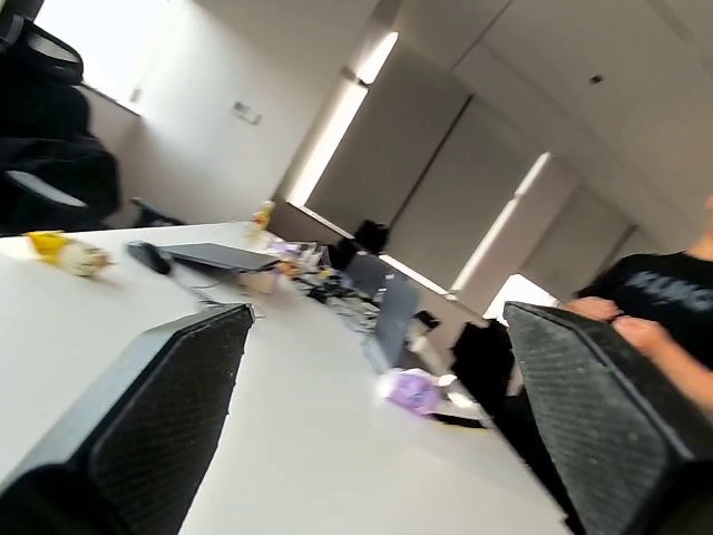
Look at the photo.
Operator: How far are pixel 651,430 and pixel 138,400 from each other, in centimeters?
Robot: 7.8
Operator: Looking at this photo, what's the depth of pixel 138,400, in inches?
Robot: 2.1
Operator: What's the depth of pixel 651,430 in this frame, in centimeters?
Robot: 4.9
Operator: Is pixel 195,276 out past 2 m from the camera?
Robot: nope
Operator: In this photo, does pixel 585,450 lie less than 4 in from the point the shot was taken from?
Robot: yep
